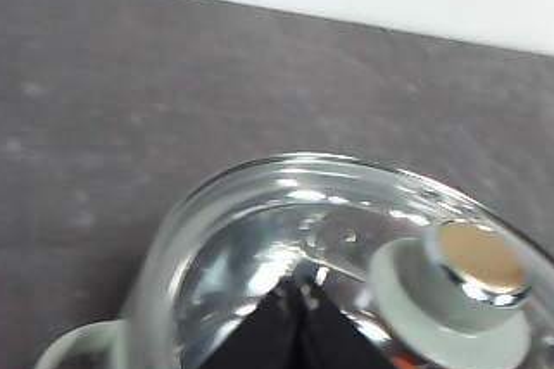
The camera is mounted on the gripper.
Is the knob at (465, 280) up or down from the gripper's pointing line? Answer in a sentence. For pointing at the knob at (465, 280), the required vertical shift in the gripper's own frame is down.
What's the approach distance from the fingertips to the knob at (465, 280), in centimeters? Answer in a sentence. In the pointing direction, the distance still to close between the jaws and the knob at (465, 280) is 13.6 centimeters.
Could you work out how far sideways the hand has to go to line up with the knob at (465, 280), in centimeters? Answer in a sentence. Measured sideways from the fingers, the position of the knob at (465, 280) is 6.2 centimeters to the right.
